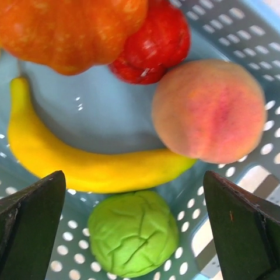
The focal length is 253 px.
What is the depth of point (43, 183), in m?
0.116
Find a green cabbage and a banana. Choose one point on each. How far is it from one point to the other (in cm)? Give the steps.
Green cabbage: pixel (132, 233), depth ≈ 17.7 cm
Banana: pixel (80, 163), depth ≈ 19.3 cm
Offset in the image plane ≈ 6.3 cm
Depth offset = 19.3 - 17.7 = 1.6 cm
Distance = √(offset in the image plane² + depth offset²) = √(6.3² + 1.6²) = 6.5 cm
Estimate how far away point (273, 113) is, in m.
0.188
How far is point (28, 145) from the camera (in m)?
0.187
